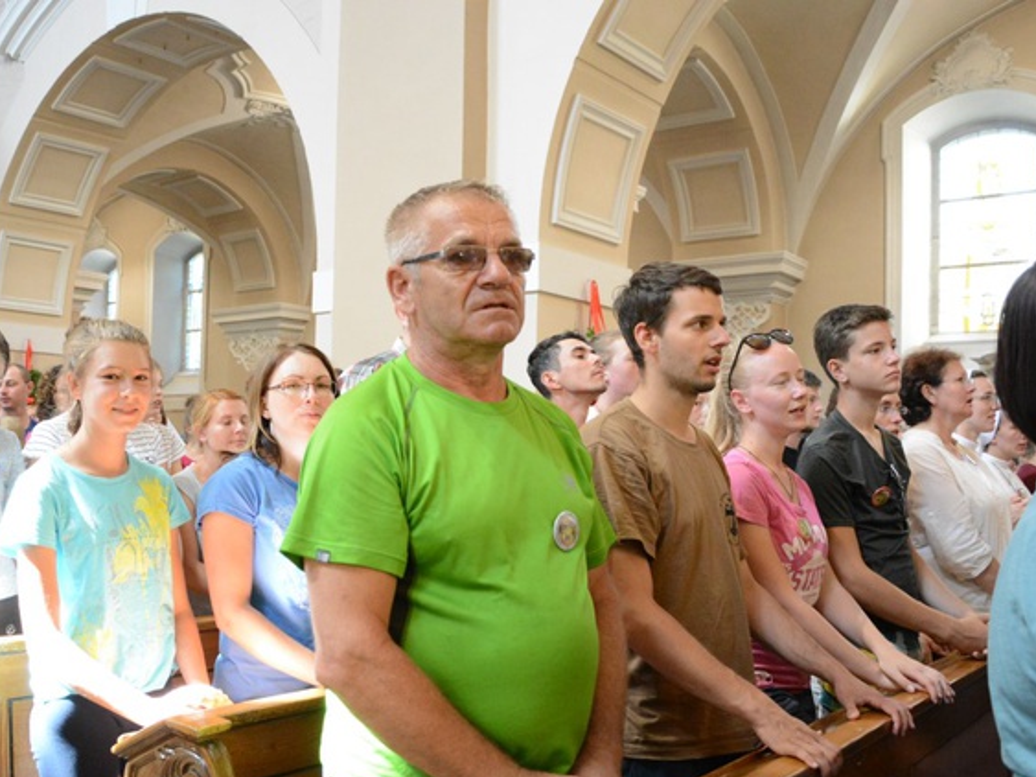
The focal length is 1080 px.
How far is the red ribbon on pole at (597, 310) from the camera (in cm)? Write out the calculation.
Opposite edges: (594, 279), (594, 335)
Actual size ~ 27.8 cm
Size in the image = 335 - 279 = 56 px
Distance = focal length * actual size / size in the image = 1080 * 27.8 / 56 = 536.1 cm
